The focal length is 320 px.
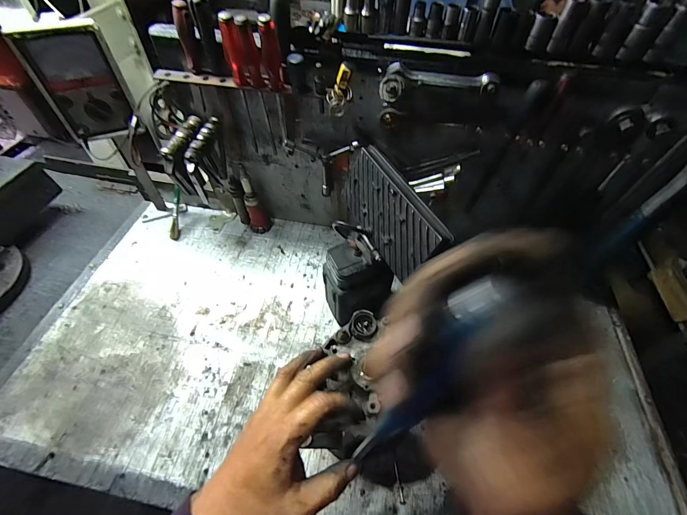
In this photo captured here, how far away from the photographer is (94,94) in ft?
1.853

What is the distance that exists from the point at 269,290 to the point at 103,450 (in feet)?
1.203

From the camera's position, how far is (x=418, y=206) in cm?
43.0

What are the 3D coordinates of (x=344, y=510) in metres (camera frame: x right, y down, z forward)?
(0.001, 0.363, 0.464)

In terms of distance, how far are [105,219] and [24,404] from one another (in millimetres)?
480

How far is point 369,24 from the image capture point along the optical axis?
45.0 centimetres

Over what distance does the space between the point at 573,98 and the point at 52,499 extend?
1.972 meters

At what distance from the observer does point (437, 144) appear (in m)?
0.560

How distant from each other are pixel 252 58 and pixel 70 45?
0.982 ft

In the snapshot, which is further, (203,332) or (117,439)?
(203,332)

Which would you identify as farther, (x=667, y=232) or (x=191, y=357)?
(x=667, y=232)

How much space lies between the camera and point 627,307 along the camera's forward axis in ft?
4.736

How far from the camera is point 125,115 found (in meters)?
0.608

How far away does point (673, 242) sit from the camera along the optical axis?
1.325 m

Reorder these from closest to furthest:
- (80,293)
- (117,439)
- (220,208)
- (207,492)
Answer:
(207,492)
(117,439)
(80,293)
(220,208)

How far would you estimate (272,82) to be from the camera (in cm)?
50.1

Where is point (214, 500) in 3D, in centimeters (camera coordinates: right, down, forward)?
(-10.6, 19.8, 26.5)

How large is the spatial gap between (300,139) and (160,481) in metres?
0.599

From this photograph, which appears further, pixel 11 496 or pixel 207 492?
pixel 11 496

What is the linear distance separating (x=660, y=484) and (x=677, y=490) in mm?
24

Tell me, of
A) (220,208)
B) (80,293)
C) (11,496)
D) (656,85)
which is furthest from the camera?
(11,496)

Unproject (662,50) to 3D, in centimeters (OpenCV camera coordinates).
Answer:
(41.1, -26.7, 41.7)

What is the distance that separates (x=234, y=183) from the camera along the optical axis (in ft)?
2.352
